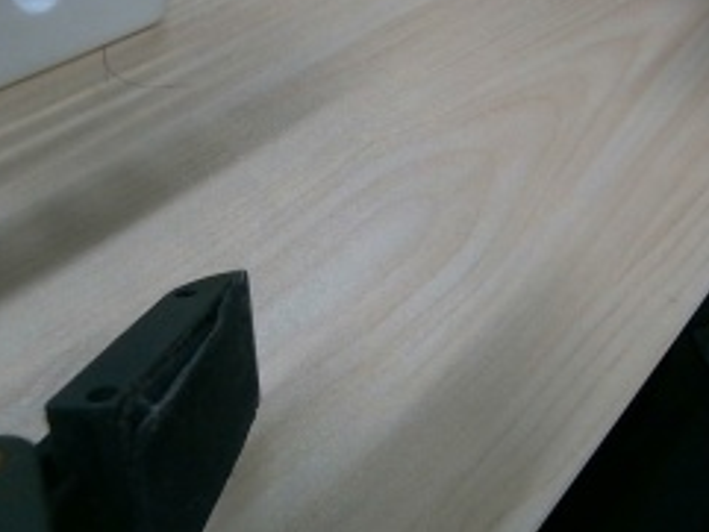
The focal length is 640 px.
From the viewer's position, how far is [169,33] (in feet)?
0.53

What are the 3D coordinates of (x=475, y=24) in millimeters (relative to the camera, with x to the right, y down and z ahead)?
(35, -70, 180)

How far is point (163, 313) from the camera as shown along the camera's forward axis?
79 mm

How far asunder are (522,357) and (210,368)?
75 mm

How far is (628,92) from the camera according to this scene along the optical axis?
0.18m

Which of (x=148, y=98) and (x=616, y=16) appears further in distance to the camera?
(x=616, y=16)

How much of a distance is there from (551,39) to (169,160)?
0.11 meters

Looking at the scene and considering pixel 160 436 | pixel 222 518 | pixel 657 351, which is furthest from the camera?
pixel 657 351

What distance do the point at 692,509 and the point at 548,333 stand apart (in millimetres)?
120

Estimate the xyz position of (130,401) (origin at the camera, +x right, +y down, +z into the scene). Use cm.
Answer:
(-2.1, 1.3, 6.4)

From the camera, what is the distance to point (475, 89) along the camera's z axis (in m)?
0.17

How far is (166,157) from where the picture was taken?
144 mm

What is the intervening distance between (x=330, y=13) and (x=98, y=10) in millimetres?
58

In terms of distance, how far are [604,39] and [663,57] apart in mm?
20

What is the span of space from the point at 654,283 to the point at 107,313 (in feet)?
0.39

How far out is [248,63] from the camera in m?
0.16

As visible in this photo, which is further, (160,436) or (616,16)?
(616,16)

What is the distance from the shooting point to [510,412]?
12.6 centimetres

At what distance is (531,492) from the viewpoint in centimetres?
11.9

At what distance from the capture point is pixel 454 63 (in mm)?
172

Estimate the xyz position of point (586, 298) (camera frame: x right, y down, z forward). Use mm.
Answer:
(53, 7, 141)

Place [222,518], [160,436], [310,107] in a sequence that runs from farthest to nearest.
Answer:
[310,107]
[222,518]
[160,436]

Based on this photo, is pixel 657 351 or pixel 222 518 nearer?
pixel 222 518
